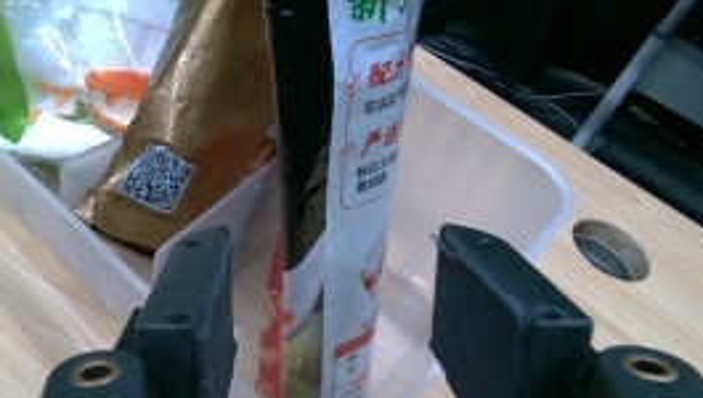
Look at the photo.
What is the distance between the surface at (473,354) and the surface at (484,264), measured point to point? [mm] That's roughly 14 millimetres.
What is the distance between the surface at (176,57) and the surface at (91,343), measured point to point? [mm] That's roughly 119 millimetres.
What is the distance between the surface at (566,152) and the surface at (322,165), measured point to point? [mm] That's roughly 351 millimetres.
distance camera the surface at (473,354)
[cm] Roughly 8.7 centimetres.
